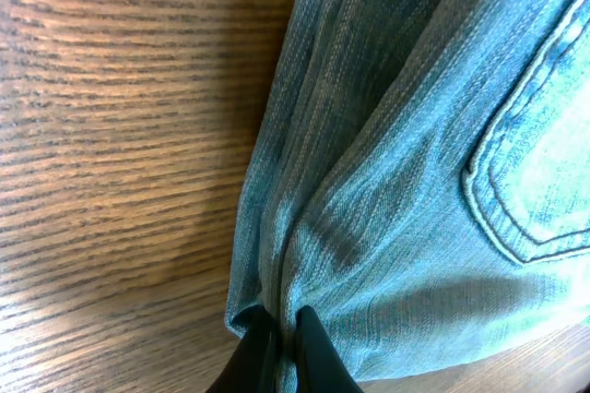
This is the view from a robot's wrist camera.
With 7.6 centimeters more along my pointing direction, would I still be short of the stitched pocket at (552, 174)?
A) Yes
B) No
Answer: B
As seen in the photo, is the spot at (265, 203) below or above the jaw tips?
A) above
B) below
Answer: A
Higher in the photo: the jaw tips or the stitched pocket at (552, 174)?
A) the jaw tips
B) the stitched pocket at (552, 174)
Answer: B
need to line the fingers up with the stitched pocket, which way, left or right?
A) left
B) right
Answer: B
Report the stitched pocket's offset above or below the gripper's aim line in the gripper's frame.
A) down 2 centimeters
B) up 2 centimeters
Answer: B
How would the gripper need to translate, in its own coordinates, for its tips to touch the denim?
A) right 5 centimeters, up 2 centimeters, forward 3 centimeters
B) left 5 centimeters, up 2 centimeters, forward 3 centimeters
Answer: A
